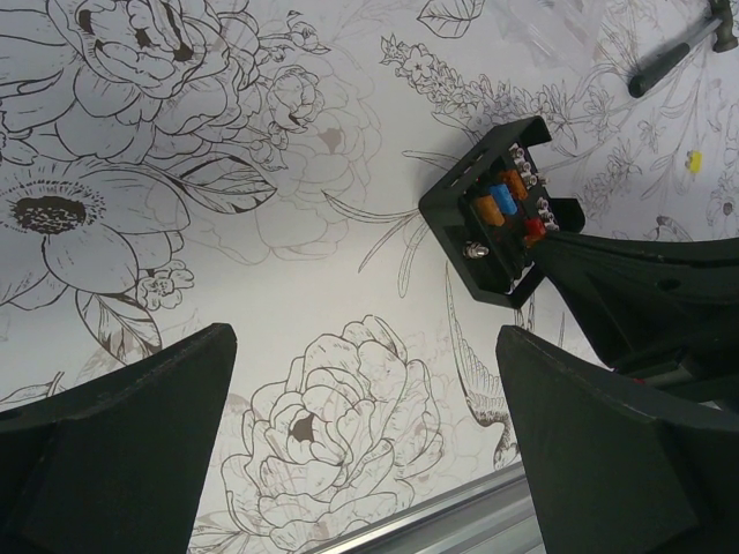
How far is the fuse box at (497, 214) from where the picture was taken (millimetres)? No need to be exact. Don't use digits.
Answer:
two hundred fifty-five millimetres
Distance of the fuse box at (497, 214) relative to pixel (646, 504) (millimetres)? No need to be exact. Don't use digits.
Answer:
two hundred one millimetres
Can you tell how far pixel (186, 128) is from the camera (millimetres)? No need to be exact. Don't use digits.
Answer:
one hundred ninety-seven millimetres
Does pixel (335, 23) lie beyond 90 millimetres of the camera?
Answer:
yes
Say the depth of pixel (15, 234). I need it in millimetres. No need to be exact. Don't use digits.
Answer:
one hundred sixty-nine millimetres
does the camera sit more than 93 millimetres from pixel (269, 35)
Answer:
yes
